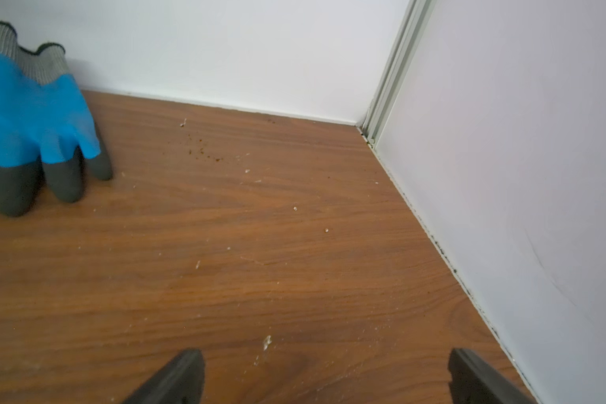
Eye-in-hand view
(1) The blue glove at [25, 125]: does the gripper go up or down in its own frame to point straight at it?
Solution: up
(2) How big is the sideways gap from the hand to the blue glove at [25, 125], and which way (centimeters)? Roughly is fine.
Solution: 29 cm left
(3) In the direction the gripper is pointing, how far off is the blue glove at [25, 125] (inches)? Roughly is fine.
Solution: 8 in
